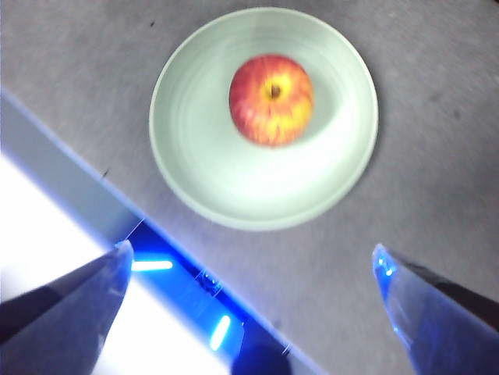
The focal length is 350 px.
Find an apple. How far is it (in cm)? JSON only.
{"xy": [272, 100], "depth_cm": 26.4}
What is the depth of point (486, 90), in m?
0.311
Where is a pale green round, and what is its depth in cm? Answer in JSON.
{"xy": [196, 172], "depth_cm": 33.1}
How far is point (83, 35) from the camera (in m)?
0.362
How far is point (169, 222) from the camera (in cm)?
33.6
